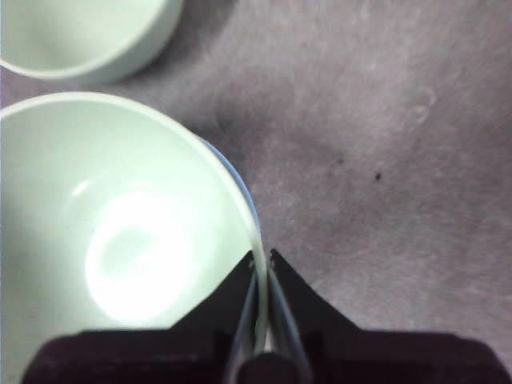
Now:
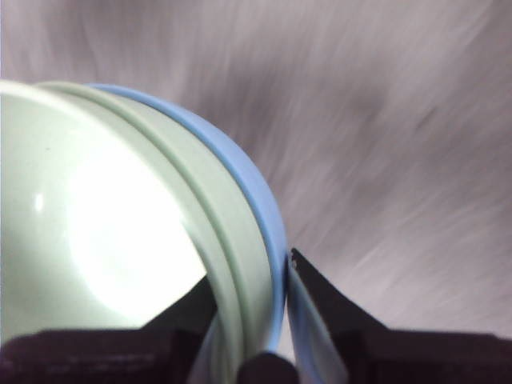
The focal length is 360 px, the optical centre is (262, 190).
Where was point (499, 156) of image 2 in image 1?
[438, 218]
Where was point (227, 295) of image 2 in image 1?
moved
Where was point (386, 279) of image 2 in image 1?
hidden
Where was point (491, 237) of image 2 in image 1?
[422, 284]
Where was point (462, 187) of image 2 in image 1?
[405, 238]
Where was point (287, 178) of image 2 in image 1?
[259, 203]
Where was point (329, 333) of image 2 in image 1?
on the gripper
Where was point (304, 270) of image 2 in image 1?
on the gripper
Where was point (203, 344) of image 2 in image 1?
on the gripper
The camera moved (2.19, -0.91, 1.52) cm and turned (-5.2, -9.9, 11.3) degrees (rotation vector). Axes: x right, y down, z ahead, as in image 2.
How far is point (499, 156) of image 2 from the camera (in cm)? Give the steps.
Match in image 1: (438, 218)
Lens distortion: small
With the camera's turn undone = (438, 218) rotated by (5.2, 9.9, -11.3) degrees = (522, 141)
Disparity in x = 522 - 499 = 23 px
Pixels from centre = 522 - 262 = 260 px
Depth = (focal length * move right - pixels from centre * move ahead) / disparity = (360 * 2.19 - 260 * 1.52) / 23 = (788.4 - 395.2) / 23 = 393.2 / 23 = 17.1 cm
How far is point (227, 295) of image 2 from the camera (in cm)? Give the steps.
Match in image 1: it moved, so can't triangulate
Depth by eye ~ 8.9 cm
